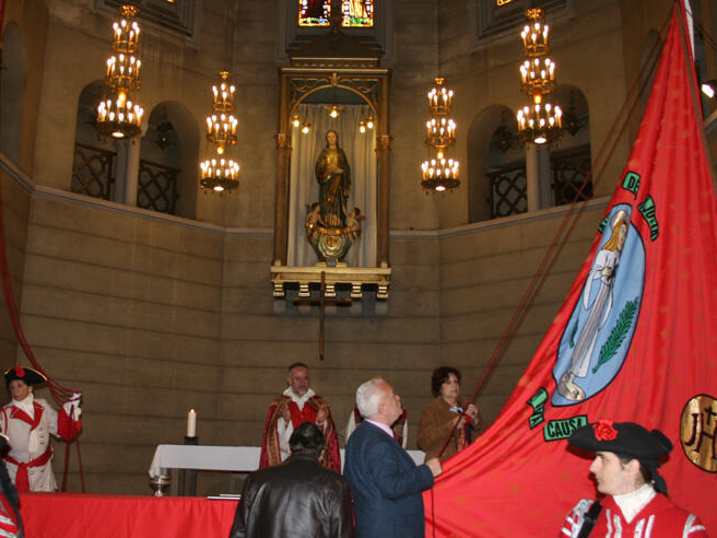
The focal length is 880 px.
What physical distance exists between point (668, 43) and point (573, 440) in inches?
122

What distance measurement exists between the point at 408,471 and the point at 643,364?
1369 mm

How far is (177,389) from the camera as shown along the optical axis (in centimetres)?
1235

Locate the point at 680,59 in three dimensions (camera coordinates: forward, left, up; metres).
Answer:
(5.11, -1.86, 1.21)

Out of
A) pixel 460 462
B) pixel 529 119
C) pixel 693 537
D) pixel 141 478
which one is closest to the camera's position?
pixel 693 537

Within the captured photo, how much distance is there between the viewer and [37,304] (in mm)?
11392

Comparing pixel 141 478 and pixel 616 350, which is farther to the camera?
pixel 141 478

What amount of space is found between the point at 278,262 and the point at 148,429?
114 inches

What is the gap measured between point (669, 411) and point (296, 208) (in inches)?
350

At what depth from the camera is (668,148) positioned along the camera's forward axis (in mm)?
4878

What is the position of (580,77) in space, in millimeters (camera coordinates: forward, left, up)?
(12644, -3195, 2762)

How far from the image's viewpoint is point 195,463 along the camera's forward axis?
26.9 ft

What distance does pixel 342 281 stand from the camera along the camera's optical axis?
12.5 m

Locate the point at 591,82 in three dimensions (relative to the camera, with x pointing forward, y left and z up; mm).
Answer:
(12496, -3310, 2651)

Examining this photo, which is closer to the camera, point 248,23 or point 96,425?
point 96,425

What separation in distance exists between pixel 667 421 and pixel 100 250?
30.4 ft

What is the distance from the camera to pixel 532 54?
31.9ft

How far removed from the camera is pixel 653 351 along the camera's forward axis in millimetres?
4464

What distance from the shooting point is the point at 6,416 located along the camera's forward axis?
22.7 feet

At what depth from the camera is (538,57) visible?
980 centimetres

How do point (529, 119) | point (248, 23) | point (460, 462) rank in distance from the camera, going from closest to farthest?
1. point (460, 462)
2. point (529, 119)
3. point (248, 23)

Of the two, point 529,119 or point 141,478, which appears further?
point 141,478

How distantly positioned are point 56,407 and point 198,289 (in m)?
2.70
